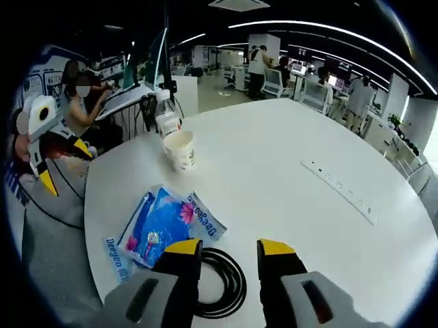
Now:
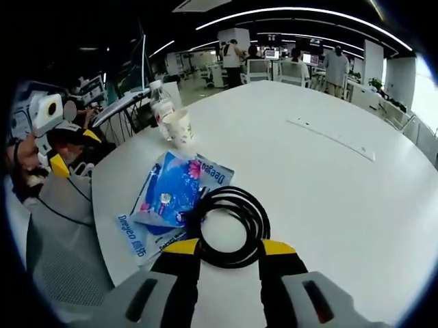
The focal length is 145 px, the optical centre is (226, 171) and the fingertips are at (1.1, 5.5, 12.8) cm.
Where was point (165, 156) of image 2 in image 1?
[158, 190]
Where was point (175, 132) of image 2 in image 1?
[175, 158]
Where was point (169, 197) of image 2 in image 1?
[157, 237]
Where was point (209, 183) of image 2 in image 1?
[199, 231]
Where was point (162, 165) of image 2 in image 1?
[155, 198]
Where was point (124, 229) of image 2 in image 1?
[112, 256]
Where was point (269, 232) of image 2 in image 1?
[245, 294]
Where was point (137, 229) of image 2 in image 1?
[123, 258]
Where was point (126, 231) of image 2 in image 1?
[114, 257]
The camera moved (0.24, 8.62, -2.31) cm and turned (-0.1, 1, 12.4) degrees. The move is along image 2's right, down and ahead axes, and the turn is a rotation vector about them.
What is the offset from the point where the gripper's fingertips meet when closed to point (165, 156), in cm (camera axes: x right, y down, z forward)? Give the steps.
Same point in image 1: (158, 190)
Lens distortion: too large to triangulate
Depth ~ 26.0 cm
Right of the camera ~ -11.7 cm
Down from the camera ~ -3.0 cm
Offset = (right, down, depth) - fingertips = (-11.7, -3.0, 26.0) - (1.1, 5.5, 12.8) = (-12.8, -8.5, 13.2) cm
Would the fingertips close on that exact spot? no
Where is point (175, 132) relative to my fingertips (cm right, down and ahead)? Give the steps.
Same point in image 1: (175, 158)
Lens distortion: too large to triangulate
Depth ~ 31.0 cm
Right of the camera ~ -11.7 cm
Down from the camera ~ -9.1 cm
Offset = (right, down, depth) - fingertips = (-11.7, -9.1, 31.0) - (1.1, 5.5, 12.8) = (-12.8, -14.6, 18.2) cm
Would the fingertips close on that exact spot? no
